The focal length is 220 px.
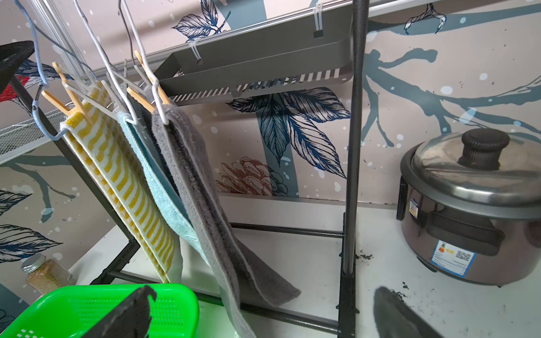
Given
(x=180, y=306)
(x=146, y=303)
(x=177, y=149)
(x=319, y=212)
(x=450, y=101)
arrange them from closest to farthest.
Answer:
(x=146, y=303) < (x=177, y=149) < (x=180, y=306) < (x=450, y=101) < (x=319, y=212)

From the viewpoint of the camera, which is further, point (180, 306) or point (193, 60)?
point (193, 60)

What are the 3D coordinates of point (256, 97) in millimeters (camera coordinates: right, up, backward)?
(-38, 172, -583)

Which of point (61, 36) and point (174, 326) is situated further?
point (61, 36)

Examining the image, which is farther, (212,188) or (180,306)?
(180,306)

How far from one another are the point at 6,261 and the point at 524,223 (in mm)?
1054

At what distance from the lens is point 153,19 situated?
559 mm

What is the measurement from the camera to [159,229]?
0.363 m

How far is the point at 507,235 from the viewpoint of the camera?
1.006 feet

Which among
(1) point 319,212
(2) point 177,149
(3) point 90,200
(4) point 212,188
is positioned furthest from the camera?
(3) point 90,200

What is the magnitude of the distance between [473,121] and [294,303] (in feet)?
1.566

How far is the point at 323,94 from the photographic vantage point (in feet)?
1.728

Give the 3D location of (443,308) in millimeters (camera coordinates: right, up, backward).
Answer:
(281, -212, -375)

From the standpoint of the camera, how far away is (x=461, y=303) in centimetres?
37.6

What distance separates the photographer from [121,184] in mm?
303

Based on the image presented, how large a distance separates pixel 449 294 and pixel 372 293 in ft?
0.389

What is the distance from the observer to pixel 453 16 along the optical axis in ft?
1.265

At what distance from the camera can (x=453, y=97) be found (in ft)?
1.465

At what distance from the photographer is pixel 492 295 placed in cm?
37.7

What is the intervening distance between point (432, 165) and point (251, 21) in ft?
1.447

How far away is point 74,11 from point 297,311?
0.910 metres

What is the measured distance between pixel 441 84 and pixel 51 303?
2.823ft

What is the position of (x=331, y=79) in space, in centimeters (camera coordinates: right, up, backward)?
(9.1, 12.5, -34.2)
